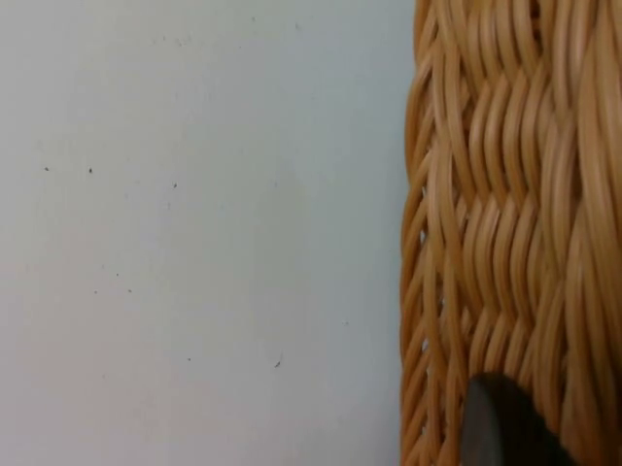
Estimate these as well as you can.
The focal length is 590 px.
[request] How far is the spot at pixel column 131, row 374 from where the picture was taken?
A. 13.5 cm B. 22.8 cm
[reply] B
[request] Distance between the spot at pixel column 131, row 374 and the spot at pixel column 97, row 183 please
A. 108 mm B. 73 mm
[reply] B
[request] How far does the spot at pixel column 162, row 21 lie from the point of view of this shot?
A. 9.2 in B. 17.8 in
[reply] A
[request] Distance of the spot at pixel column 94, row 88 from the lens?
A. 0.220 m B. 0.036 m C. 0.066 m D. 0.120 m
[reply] A
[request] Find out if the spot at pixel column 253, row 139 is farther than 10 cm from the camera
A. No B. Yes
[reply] B
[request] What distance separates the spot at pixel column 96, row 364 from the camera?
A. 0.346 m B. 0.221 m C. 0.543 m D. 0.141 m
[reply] B
